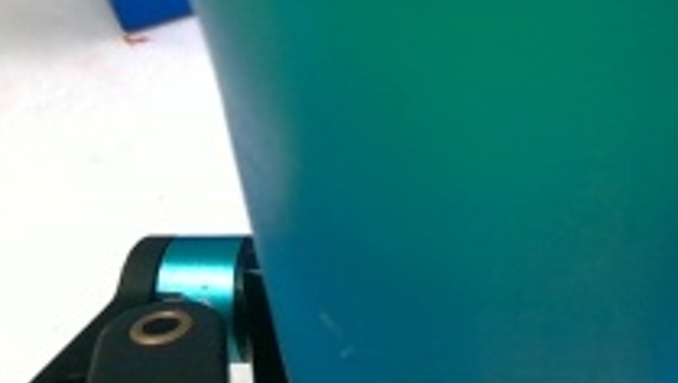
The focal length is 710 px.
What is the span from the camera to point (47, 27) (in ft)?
1.095

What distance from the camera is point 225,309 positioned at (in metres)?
0.086

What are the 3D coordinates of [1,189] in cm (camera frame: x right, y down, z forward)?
(-11.7, -0.1, 26.3)

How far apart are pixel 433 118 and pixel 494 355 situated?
23 millimetres

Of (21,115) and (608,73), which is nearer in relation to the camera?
(608,73)

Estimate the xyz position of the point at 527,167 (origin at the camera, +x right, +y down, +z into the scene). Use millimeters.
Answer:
(12, -2, 45)

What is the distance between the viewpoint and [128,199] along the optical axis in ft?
0.836

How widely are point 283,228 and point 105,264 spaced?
189 mm

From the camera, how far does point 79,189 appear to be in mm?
260

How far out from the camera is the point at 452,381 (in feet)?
0.200

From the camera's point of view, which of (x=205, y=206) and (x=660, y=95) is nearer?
(x=660, y=95)

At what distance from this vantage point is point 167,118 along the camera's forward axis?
28.3 centimetres

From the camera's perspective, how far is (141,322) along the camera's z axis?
75 millimetres

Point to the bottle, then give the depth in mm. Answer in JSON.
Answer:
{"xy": [585, 95], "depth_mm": 41}

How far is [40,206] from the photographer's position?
0.841ft

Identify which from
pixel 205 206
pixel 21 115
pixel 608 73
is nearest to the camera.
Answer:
pixel 608 73

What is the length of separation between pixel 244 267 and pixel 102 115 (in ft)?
0.710
